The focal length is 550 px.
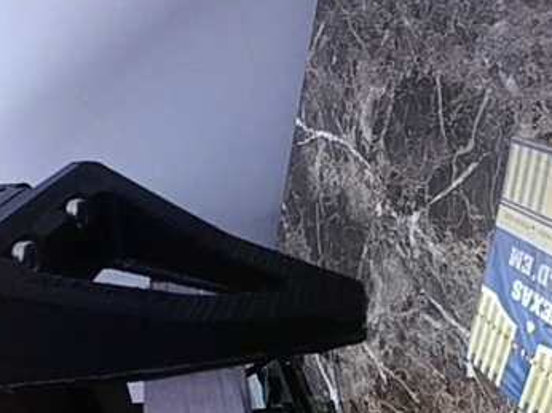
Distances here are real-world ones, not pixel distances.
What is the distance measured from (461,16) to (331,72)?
6.77 inches

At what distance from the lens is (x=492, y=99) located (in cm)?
22.6

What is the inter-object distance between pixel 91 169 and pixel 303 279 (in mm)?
59

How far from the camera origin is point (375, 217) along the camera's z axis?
0.335 metres

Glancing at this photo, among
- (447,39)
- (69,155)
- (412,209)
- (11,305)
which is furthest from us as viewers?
(69,155)

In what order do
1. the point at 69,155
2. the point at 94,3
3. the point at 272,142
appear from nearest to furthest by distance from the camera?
1. the point at 94,3
2. the point at 69,155
3. the point at 272,142

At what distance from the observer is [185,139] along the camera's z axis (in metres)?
0.517

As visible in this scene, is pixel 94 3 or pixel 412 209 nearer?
pixel 412 209

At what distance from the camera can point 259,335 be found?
91 mm

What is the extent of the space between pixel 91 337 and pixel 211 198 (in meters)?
0.468

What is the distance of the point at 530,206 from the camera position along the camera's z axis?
0.174m

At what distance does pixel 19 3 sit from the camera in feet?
1.394

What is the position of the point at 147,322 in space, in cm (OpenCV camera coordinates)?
(-2.1, 1.9, 8.6)

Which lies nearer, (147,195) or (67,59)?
(147,195)

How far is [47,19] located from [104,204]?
0.394 m

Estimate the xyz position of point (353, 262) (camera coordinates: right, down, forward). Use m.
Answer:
(0.052, 0.038, 0.366)

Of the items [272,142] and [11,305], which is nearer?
[11,305]

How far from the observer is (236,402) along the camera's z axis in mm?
83

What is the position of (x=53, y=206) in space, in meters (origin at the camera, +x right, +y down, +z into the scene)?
(-0.047, -0.001, 0.108)

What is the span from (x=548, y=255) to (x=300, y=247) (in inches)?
12.26

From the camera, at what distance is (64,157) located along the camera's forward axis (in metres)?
0.496

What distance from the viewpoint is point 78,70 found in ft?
1.522

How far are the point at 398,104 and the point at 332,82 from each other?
10.7 cm
